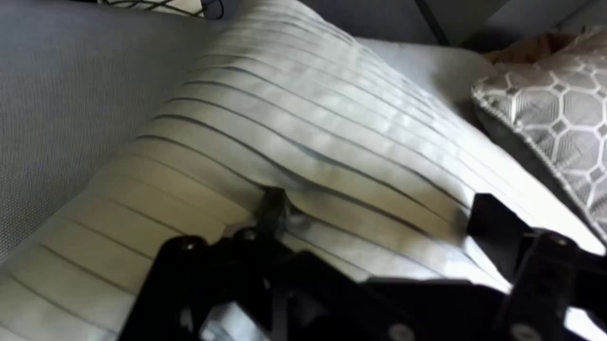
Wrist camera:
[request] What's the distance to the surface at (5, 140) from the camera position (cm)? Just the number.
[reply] 22.8
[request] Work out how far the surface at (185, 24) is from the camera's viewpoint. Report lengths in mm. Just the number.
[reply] 339
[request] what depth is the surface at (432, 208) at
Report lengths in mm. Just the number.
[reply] 168
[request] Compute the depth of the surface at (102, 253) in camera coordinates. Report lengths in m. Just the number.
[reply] 0.120
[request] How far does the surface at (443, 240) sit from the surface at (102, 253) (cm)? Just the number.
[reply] 14.0
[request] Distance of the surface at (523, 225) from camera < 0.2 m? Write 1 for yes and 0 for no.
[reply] 1
